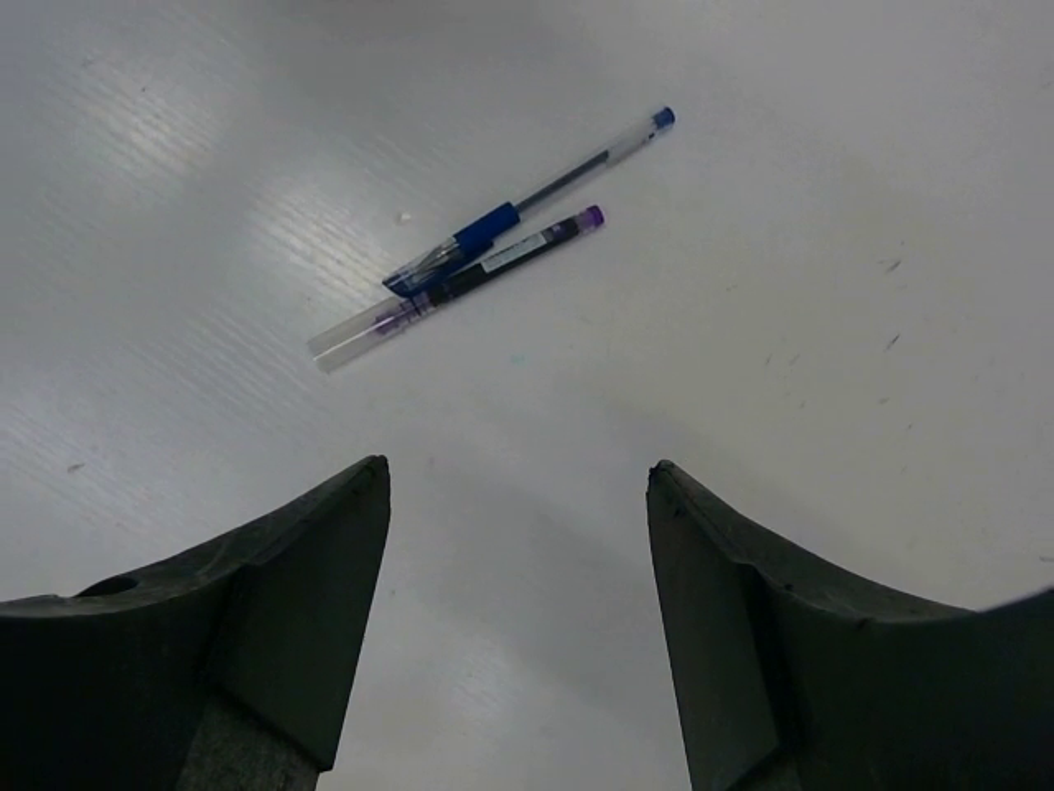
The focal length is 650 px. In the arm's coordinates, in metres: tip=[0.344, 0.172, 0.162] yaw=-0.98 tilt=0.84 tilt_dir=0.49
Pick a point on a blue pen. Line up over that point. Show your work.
Blue pen: at (524, 201)
Going straight down, the gripper lands at: (492, 421)
Error right in the image: about 0.013 m
Error up in the image: about 0.097 m
Image right, in the arm's axes = (cos(yaw), sin(yaw)) = (cos(-0.98), sin(-0.98)) = (0.557, -0.830)
Image up, in the arm's axes = (-sin(yaw), cos(yaw)) = (0.830, 0.557)
Move = error right * image right + error up * image up = 0.013 * (0.557, -0.830) + 0.097 * (0.830, 0.557) = (0.088, 0.043) m
New position = tip + move = (0.344, 0.172) + (0.088, 0.043) = (0.432, 0.215) m
Distance to move = sqrt(0.088^2 + 0.043^2) = 0.098 m
Lined up to begin with (within 0.02 m)? 0.098 >= 0.02, so no
